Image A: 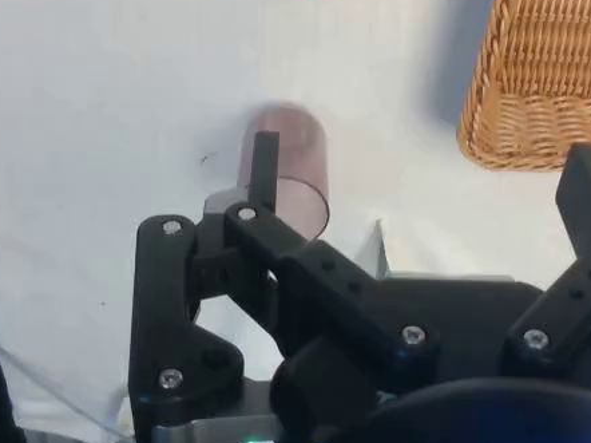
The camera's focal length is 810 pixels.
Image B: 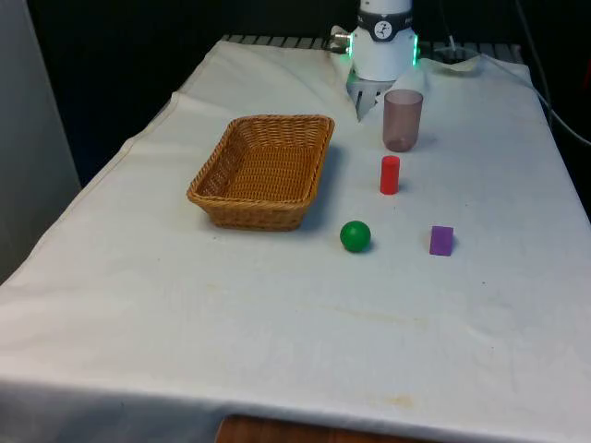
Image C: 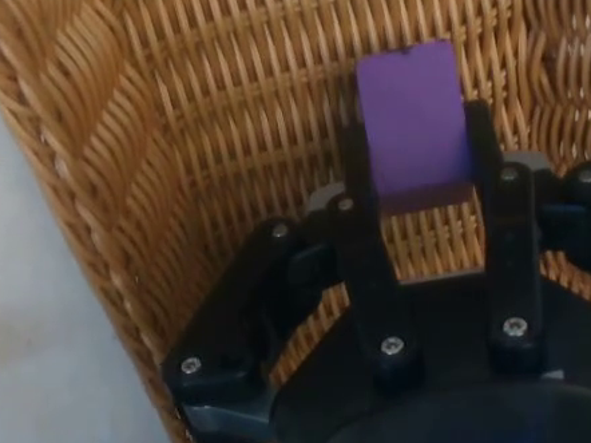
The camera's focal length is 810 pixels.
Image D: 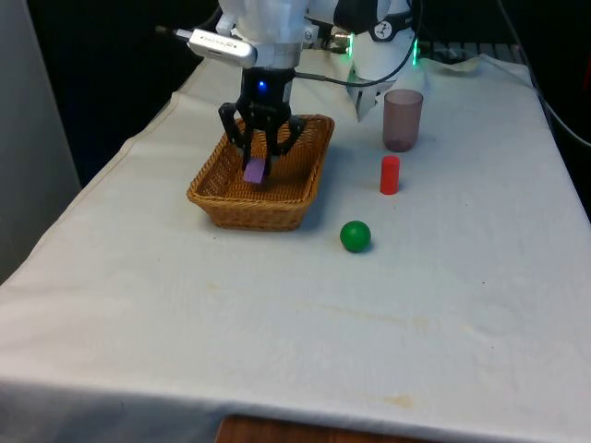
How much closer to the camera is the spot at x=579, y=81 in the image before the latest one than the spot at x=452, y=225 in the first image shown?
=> 43 centimetres
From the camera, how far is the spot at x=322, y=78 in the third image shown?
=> around 29 centimetres
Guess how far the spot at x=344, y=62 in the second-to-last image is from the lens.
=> around 28 centimetres
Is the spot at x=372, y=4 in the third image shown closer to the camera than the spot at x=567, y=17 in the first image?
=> yes
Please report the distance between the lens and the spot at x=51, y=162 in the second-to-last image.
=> around 23 centimetres
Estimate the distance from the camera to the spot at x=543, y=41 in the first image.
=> around 57 centimetres
